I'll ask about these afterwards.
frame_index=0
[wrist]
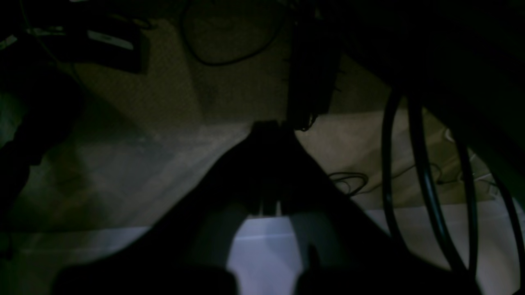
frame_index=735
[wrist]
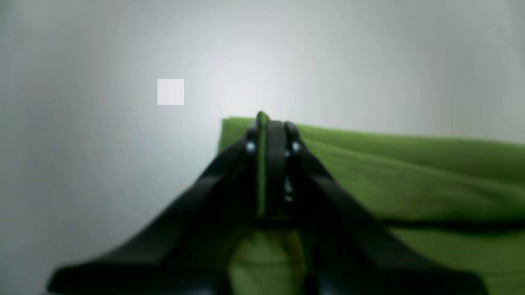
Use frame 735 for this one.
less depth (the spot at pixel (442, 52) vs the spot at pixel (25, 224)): spot at pixel (25, 224)
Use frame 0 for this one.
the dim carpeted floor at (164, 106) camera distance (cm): 68
